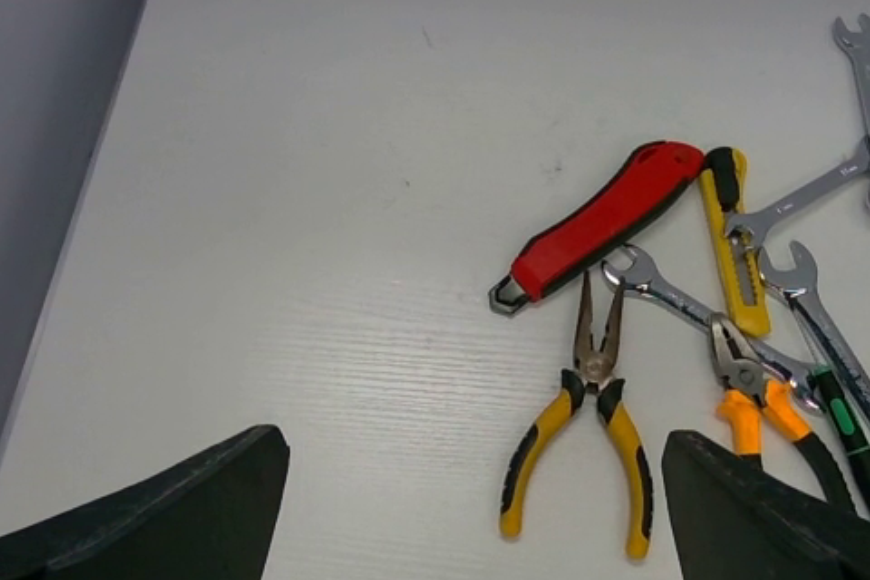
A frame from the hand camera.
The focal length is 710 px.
### If someone blew on the red-handled cutter from the side facing the middle of the photo, which way would it drift in the image, right or left?
Right.

### Is it true that the red-handled cutter is anywhere but the right half of the image?
No.

